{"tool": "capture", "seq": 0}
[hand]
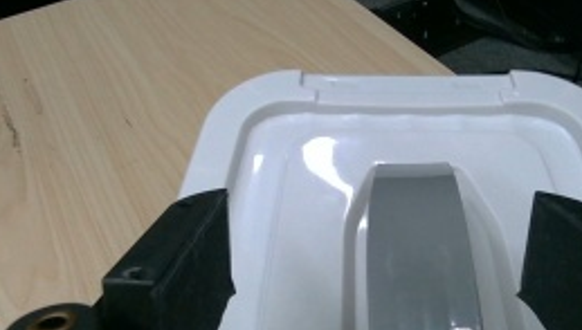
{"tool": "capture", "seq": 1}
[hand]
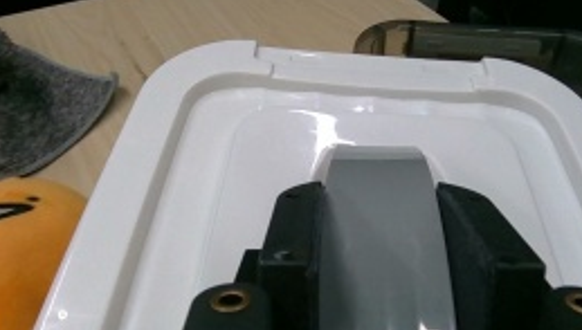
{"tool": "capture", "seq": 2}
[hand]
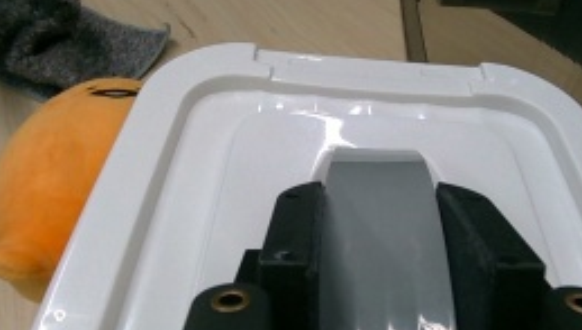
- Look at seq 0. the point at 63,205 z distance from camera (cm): 35.3
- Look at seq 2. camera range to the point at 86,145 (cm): 24.7
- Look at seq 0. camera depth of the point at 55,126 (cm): 40.9
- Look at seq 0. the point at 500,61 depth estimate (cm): 151.0
